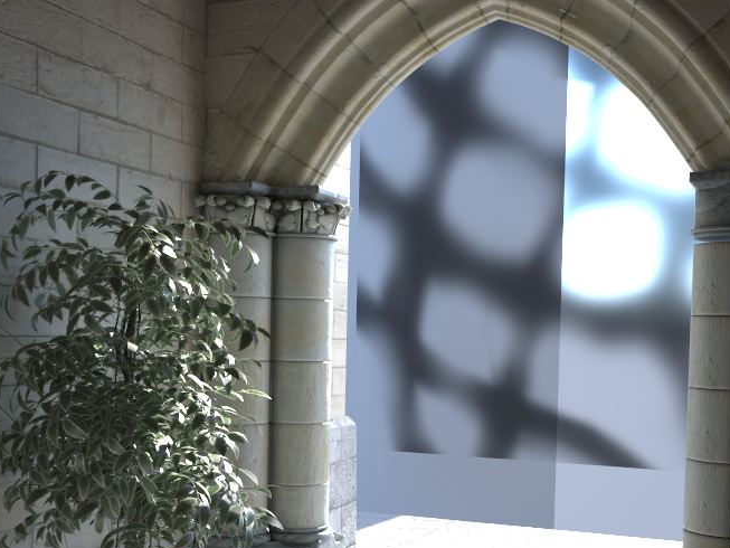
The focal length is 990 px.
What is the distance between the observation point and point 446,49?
17.5 feet

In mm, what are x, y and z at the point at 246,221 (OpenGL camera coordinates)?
(-420, 181, -3575)

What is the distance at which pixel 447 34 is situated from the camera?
3.55 metres

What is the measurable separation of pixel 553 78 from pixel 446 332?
484 centimetres

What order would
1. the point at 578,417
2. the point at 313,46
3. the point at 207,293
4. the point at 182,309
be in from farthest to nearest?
the point at 578,417, the point at 313,46, the point at 207,293, the point at 182,309

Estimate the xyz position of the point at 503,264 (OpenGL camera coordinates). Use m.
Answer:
(0.72, 0.05, -5.13)

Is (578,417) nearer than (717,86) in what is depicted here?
No

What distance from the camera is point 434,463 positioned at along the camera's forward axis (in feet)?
31.6

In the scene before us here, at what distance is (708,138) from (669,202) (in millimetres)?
1731

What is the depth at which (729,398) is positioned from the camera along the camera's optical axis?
303 centimetres

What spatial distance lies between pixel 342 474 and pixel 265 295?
4.67 ft

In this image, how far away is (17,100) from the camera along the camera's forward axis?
9.22 feet

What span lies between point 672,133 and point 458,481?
6.76m

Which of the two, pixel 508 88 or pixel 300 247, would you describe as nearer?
pixel 300 247

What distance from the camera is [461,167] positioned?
17.2ft

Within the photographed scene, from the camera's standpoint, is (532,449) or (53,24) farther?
(532,449)

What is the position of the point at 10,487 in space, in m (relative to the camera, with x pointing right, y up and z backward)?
(-0.94, -0.56, -2.61)

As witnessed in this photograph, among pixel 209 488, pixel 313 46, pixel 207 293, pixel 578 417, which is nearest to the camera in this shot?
pixel 209 488

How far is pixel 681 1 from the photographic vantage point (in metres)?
3.05

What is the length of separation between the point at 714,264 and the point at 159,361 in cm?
175

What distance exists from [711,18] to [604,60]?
0.41m

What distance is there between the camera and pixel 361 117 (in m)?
3.69

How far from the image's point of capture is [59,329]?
294 cm
